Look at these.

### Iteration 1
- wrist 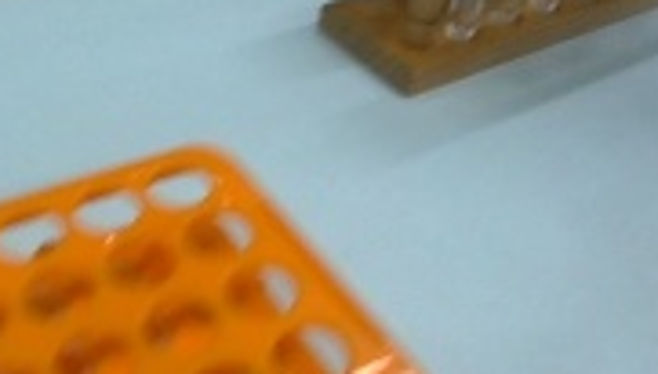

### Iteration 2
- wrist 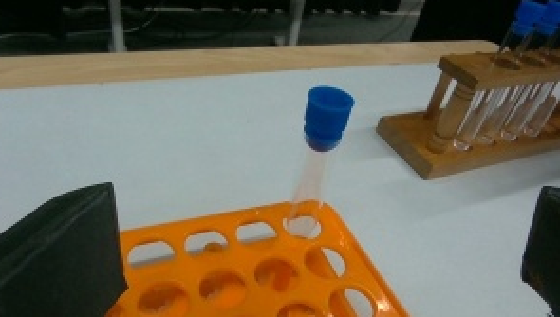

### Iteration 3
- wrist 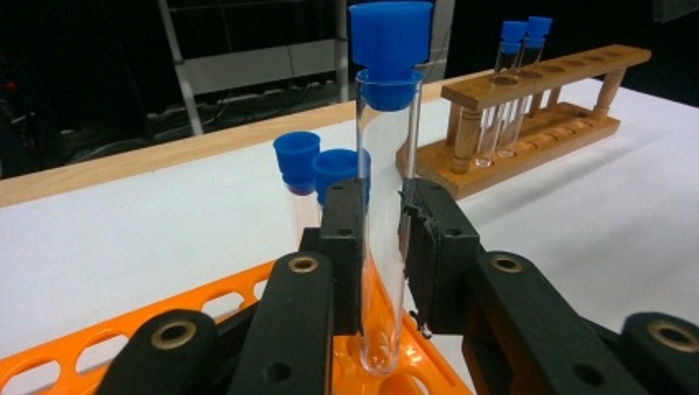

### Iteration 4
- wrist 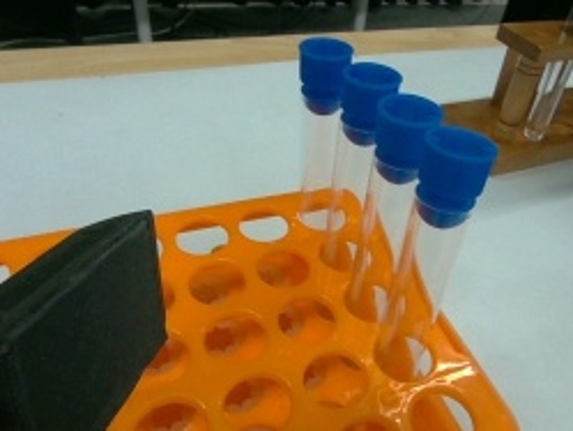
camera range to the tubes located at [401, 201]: 13.0 cm
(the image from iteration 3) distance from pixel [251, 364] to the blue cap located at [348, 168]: 6.9 cm
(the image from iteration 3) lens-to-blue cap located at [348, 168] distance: 10.8 cm
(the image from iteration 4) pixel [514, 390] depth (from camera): 19.2 cm
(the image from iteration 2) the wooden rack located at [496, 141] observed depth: 35.2 cm
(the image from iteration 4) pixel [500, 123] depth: 30.2 cm
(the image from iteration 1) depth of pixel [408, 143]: 33.8 cm
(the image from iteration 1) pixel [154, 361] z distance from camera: 18.2 cm
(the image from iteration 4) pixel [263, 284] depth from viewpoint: 16.8 cm
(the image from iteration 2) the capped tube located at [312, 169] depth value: 16.2 cm
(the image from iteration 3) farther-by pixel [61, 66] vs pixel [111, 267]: 121.3 cm
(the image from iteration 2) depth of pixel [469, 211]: 29.3 cm
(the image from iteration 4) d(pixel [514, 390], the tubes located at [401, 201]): 11.6 cm
